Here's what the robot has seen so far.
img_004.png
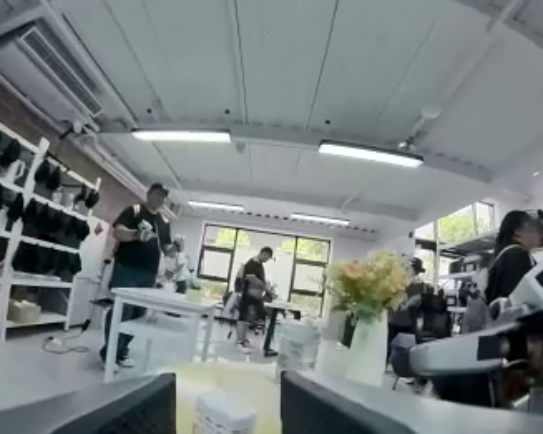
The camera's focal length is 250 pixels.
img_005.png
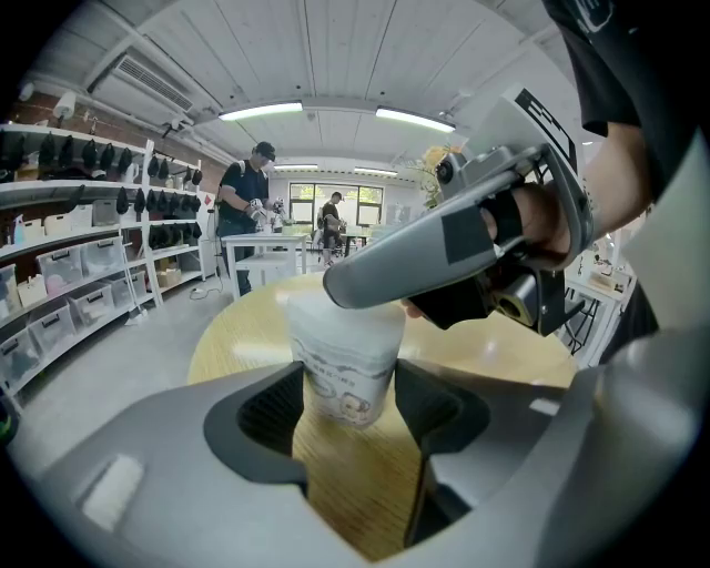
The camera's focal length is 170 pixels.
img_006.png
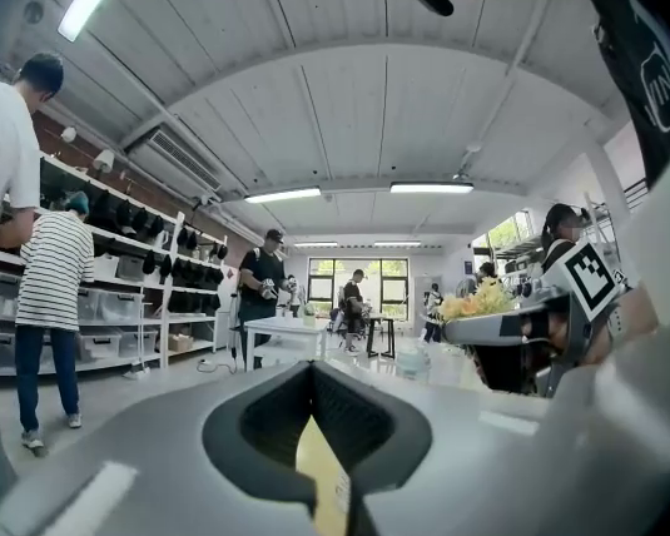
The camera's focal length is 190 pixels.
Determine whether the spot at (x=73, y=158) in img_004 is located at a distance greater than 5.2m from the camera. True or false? false
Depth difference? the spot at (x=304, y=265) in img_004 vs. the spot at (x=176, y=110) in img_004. The spot at (x=304, y=265) in img_004 sits 2.49m further back.
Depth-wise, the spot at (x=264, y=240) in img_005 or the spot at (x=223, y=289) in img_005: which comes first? The spot at (x=264, y=240) in img_005, by the look of it.
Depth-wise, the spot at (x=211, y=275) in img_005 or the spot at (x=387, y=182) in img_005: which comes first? The spot at (x=211, y=275) in img_005 is nearer the lens.
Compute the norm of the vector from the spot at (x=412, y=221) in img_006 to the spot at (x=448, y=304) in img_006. Best guess: 4.79m.
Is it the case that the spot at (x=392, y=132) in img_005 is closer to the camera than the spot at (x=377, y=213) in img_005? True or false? true
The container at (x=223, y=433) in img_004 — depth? Roughly 0.20m from the viewpoint.
